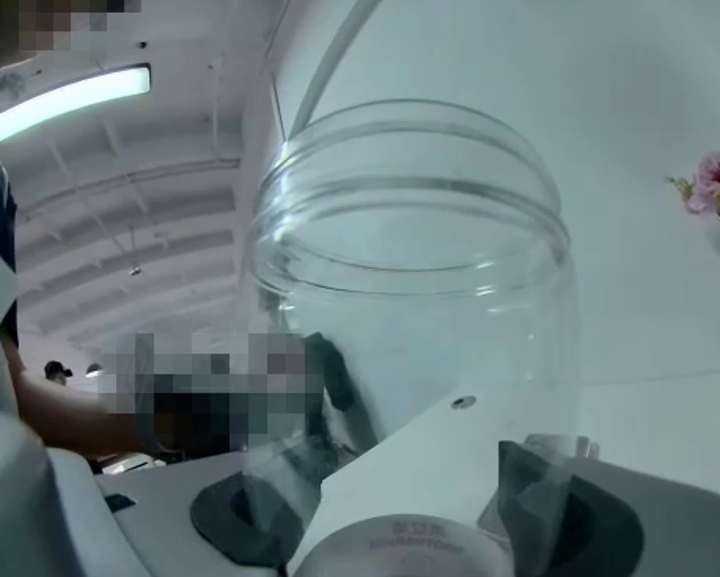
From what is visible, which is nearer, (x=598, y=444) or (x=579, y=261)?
(x=598, y=444)

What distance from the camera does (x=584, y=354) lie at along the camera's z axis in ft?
1.063

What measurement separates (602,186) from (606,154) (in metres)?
0.056

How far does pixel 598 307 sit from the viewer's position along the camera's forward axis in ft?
0.974

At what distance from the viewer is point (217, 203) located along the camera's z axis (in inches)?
123.37

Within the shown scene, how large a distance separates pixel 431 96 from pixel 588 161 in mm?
429

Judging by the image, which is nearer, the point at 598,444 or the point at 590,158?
the point at 598,444

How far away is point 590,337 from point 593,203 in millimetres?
252

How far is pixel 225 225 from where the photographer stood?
3342 mm

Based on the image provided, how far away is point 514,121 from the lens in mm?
373

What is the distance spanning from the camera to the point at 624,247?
0.800 ft

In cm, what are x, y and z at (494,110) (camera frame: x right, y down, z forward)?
(26.5, -39.5, 40.3)

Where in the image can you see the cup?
(409, 277)

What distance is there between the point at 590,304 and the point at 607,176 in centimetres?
23.2

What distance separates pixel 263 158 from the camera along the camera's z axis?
1.683m

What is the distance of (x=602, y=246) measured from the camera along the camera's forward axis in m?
0.279

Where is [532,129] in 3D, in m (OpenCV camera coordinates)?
(0.313, -0.324, 0.347)
